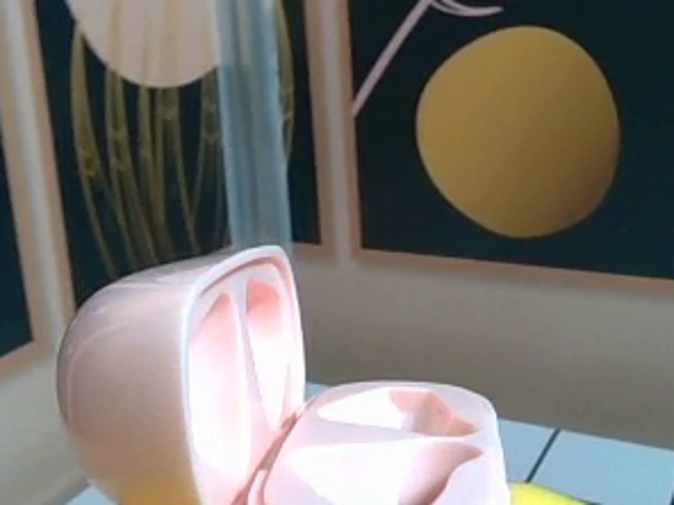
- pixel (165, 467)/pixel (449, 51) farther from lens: pixel (449, 51)
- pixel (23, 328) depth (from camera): 662 millimetres
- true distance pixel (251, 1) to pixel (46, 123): 245 millimetres
